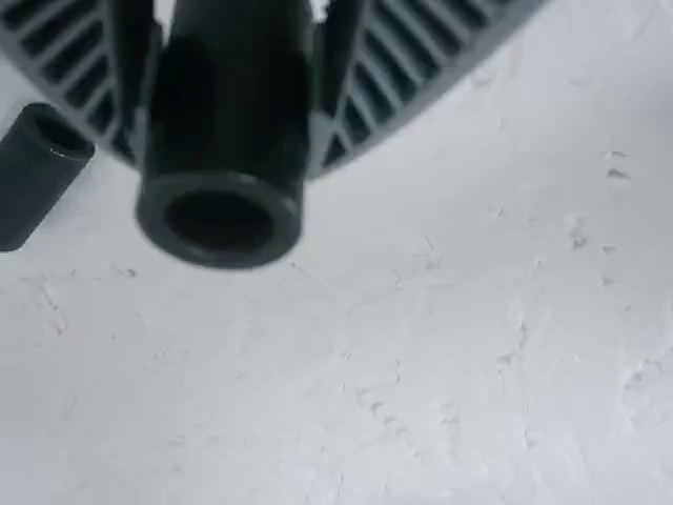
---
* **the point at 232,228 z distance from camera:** 0.068 metres
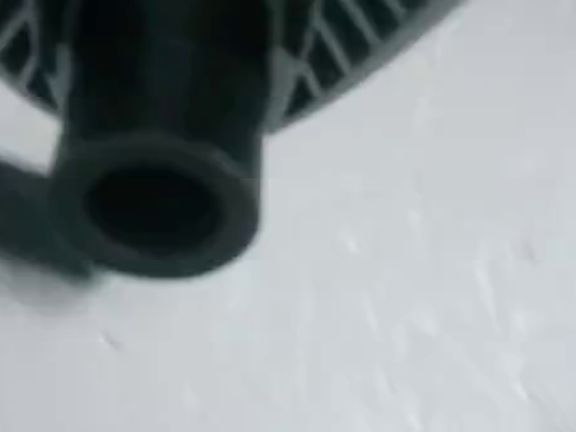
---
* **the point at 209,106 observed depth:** 0.073 metres
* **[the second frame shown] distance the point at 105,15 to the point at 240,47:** 0.019 metres
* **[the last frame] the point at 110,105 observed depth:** 0.072 metres
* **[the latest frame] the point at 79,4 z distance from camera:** 0.084 metres
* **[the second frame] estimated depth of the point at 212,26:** 0.079 metres
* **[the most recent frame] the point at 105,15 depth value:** 0.081 metres
